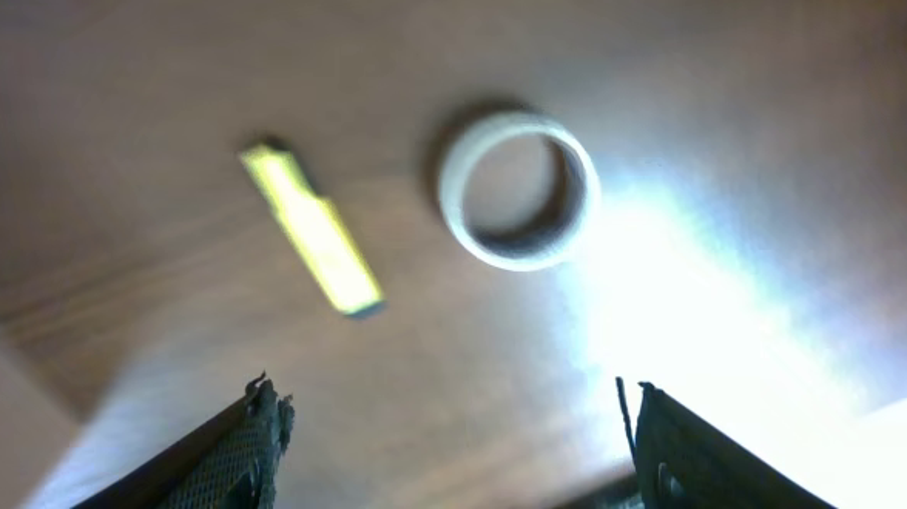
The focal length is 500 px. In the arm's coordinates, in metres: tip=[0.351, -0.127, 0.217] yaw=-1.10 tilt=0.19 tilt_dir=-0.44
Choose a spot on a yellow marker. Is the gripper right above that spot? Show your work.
Yellow marker: at (307, 218)
Going straight down, the gripper lands at: (406, 174)
Error right in the picture ≈ -0.058 m
Error up in the picture ≈ -0.022 m
Picture right, in the arm's axes = (cos(yaw), sin(yaw)) = (cos(-1.10), sin(-1.10)) = (0.454, -0.891)
Picture up, in the arm's axes = (-sin(yaw), cos(yaw)) = (0.891, 0.454)
Move = error right × picture right + error up × picture up = -0.058 × (0.454, -0.891) + (-0.022) × (0.891, 0.454) = (-0.046, 0.042) m
Target = tip + move = (0.351, -0.127) + (-0.046, 0.042) = (0.305, -0.085) m
Distance to move = √((-0.046)² + 0.042²) = 0.062 m
Lined up (within 0.02 m)? 0.062 ≥ 0.02, so no
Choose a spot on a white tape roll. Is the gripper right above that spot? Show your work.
White tape roll: at (534, 252)
Going straight down, the gripper lands at: (406, 174)
Error right in the picture ≈ 0.077 m
Error up in the picture ≈ -0.048 m
Picture right, in the arm's axes = (cos(yaw), sin(yaw)) = (cos(-1.10), sin(-1.10)) = (0.454, -0.891)
Picture up, in the arm's axes = (-sin(yaw), cos(yaw)) = (0.891, 0.454)
Move = error right × picture right + error up × picture up = 0.077 × (0.454, -0.891) + (-0.048) × (0.891, 0.454) = (-0.008, -0.090) m
Target = tip + move = (0.351, -0.127) + (-0.008, -0.090) = (0.343, -0.217) m
Distance to move = √((-0.008)² + (-0.090)²) = 0.090 m
Lined up (within 0.02 m)? 0.090 ≥ 0.02, so no
